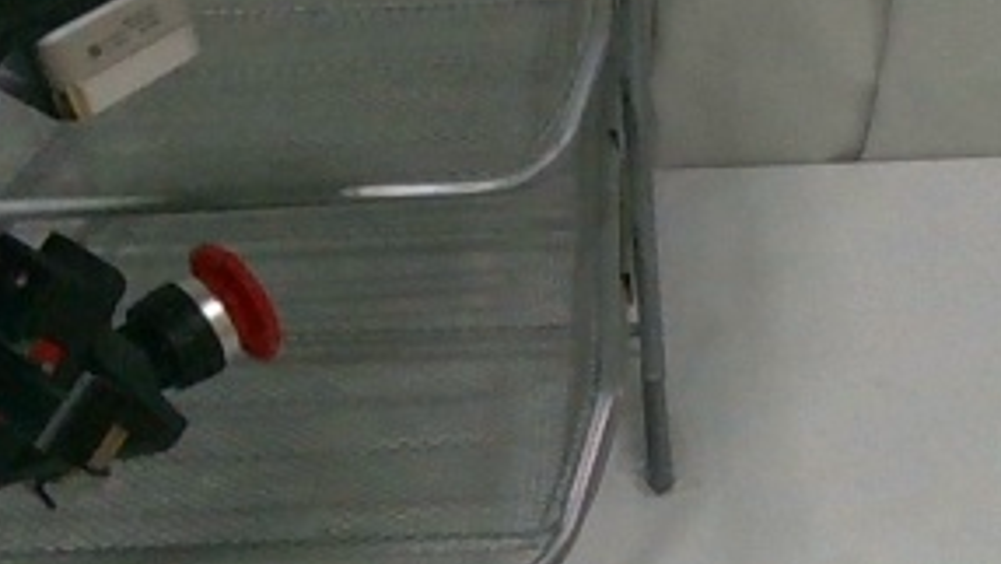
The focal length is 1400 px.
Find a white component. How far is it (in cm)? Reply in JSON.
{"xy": [127, 43], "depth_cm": 30.2}
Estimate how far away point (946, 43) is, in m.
0.729
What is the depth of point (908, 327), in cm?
62.9
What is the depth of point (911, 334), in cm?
62.4
